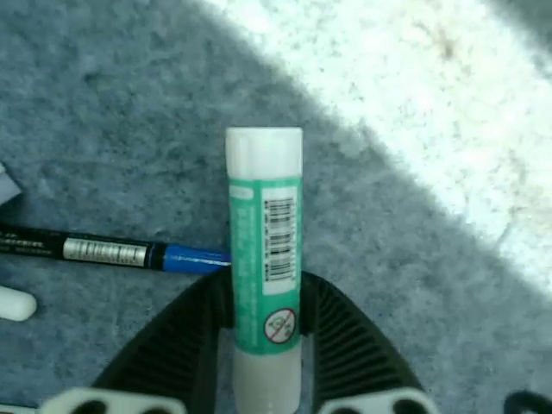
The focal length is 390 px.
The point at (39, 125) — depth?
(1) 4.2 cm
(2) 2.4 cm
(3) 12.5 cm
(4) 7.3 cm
(3) 12.5 cm

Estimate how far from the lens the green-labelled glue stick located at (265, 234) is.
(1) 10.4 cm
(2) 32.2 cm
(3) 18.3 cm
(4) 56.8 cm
(1) 10.4 cm

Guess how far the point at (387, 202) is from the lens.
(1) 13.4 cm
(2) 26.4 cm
(1) 13.4 cm

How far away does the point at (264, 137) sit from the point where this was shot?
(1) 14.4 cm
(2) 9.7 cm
(2) 9.7 cm

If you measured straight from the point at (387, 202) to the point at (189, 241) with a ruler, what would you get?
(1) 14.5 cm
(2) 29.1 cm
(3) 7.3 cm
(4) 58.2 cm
(3) 7.3 cm

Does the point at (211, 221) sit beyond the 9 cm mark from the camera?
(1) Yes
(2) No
(1) Yes

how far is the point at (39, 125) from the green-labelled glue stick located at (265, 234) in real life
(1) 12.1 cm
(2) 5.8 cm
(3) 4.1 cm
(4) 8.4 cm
(4) 8.4 cm

